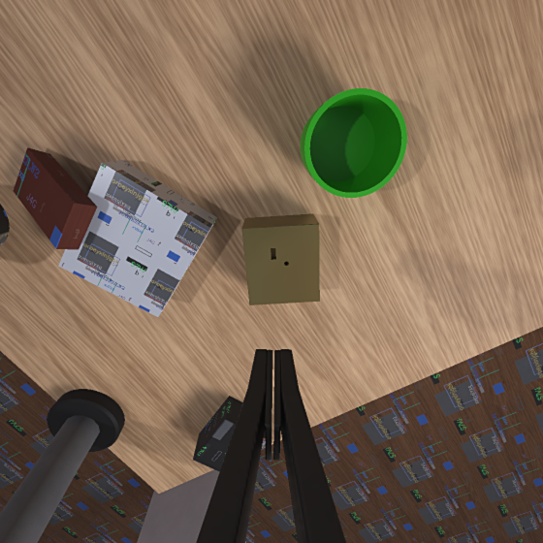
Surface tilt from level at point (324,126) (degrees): 0
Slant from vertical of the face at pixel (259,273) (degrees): 90
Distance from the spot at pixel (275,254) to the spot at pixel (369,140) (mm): 133
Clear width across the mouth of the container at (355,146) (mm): 67
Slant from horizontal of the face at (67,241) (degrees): 55
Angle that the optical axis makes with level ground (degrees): 68
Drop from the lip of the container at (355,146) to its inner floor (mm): 60
